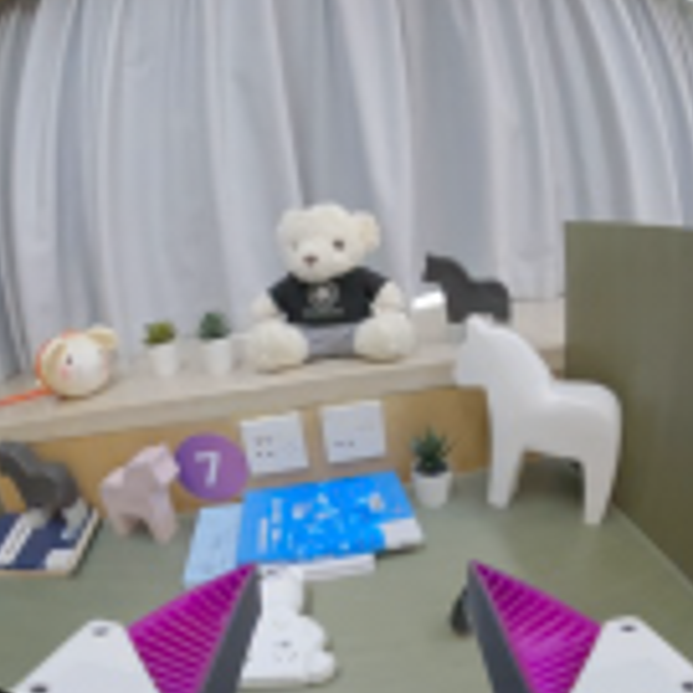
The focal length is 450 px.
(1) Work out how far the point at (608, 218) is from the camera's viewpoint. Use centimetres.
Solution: 108.5 cm
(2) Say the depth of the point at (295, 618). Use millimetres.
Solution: 387 mm
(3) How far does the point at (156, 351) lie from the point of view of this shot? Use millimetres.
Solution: 717 mm
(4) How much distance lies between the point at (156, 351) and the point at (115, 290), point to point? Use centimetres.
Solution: 27.8 cm
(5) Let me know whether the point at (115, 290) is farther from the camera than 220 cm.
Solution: No
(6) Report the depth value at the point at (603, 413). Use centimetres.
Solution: 47.1 cm
